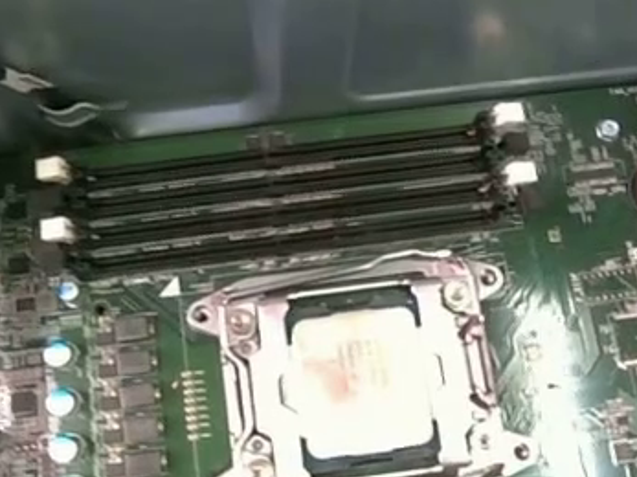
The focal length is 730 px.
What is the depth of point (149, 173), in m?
0.241
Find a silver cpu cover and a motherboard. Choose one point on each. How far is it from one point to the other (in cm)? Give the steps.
Silver cpu cover: at (360, 380), depth ≈ 22.3 cm
Motherboard: at (111, 362), depth ≈ 23.0 cm
Offset in the image plane ≈ 7.8 cm
Depth offset = 23.0 - 22.3 = 0.7 cm
Distance = √(offset in the image plane² + depth offset²) = √(7.8² + 0.7²) = 7.8 cm
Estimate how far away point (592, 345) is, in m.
0.235
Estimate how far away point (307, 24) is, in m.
0.198
